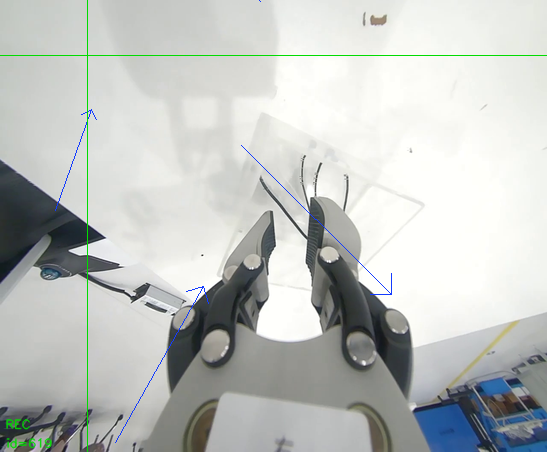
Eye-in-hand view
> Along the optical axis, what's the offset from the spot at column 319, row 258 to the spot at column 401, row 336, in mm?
about -23 millimeters
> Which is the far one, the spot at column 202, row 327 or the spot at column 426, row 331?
the spot at column 426, row 331
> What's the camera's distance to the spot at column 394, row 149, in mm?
about 131 millimeters
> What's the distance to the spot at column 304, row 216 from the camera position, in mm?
about 158 millimeters
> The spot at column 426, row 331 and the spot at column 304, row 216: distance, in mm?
about 364 millimeters
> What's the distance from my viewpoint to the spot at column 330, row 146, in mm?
about 125 millimeters
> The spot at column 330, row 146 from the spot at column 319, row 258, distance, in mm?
about 77 millimeters
